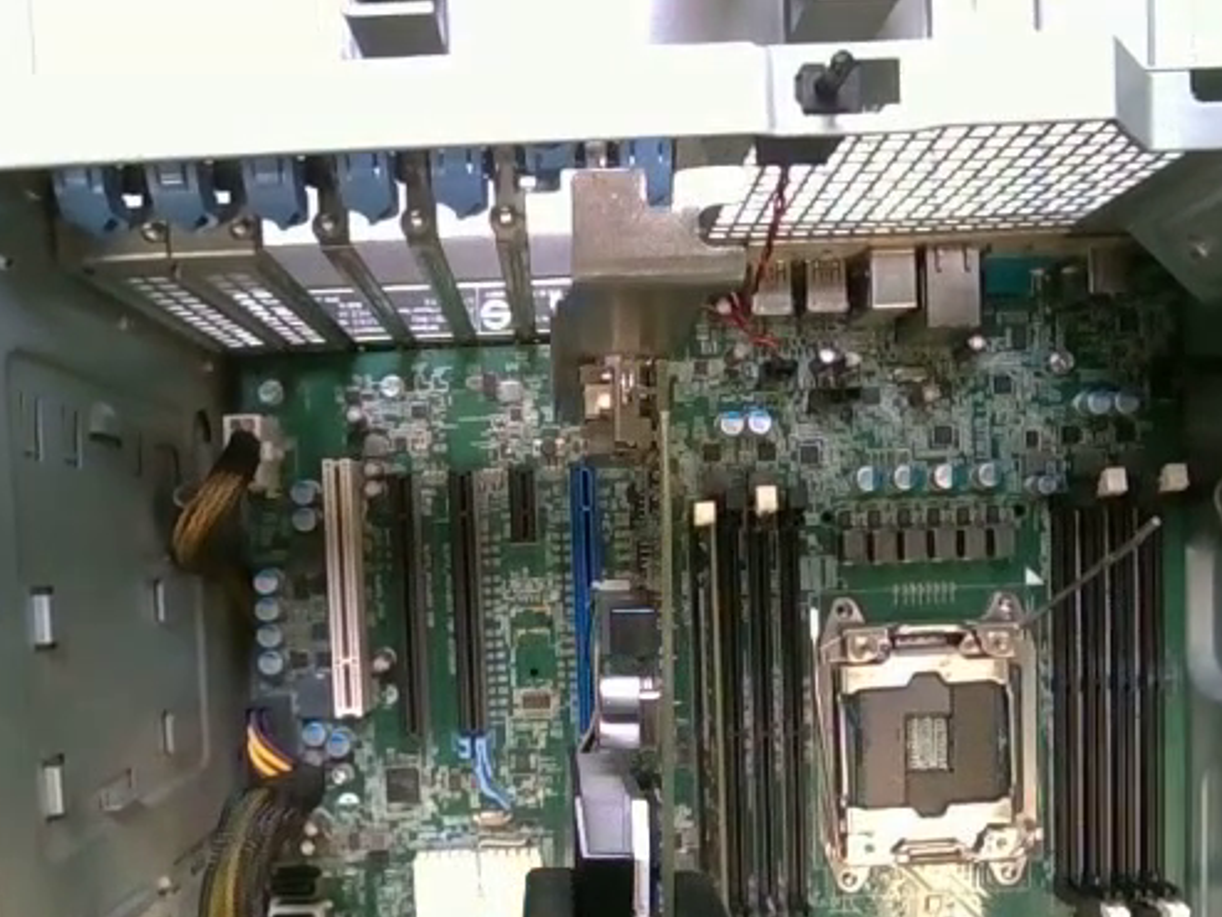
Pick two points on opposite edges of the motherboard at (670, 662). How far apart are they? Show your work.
True size ≈ 31.6 cm
Edges: (253, 668), (1180, 655)
Size in the image = √((1180 - 253)² + (668 - 655)²) = 927 px
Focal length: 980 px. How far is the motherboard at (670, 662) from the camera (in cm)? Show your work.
Depth = focal length × true size / size in the image = 980 × 31.6 / 927 = 33.4 cm
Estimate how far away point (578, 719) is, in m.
0.331
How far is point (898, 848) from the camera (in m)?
0.335
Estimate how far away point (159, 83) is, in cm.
17.9
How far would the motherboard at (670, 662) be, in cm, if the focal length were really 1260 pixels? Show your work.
Depth = focal length × true size / size in the image = 1260 × 31.6 / 927 = 43.0 cm
